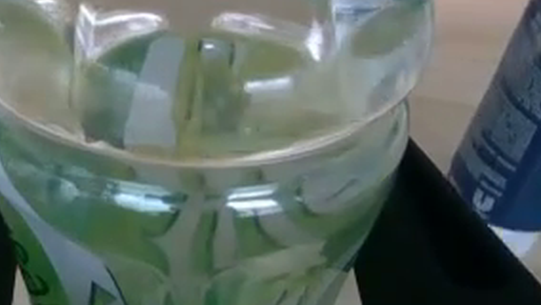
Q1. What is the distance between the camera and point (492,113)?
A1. roughly 34.2 cm

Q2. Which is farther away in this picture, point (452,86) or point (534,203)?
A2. point (452,86)

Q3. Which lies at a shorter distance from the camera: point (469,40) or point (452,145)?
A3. point (452,145)

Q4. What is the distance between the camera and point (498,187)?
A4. roughly 34.0 cm

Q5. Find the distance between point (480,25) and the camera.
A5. roughly 57.7 cm

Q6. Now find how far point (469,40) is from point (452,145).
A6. roughly 14.1 cm

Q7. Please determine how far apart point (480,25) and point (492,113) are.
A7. roughly 26.0 cm

